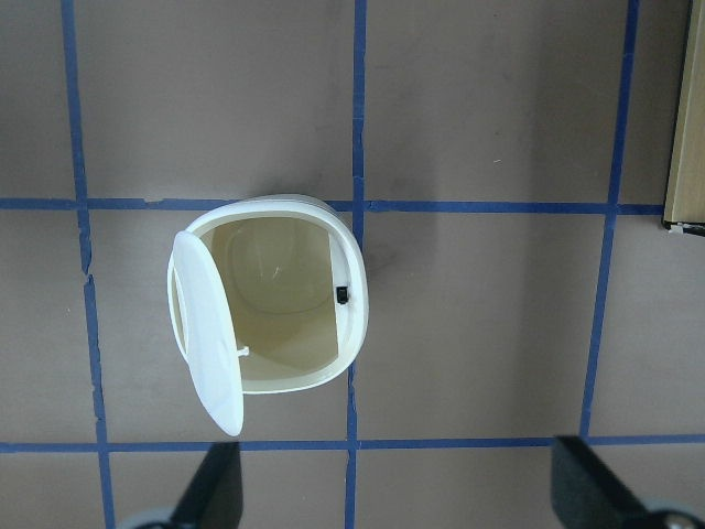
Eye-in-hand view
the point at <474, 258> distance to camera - 48 cm
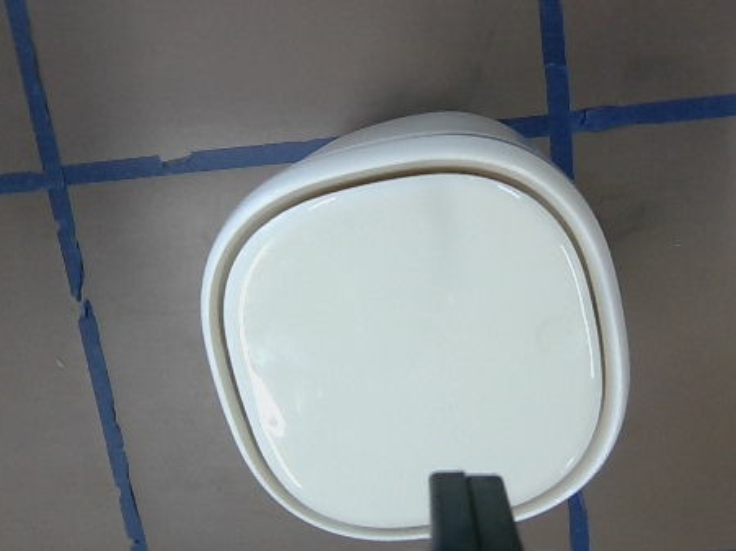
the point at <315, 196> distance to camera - 22 cm
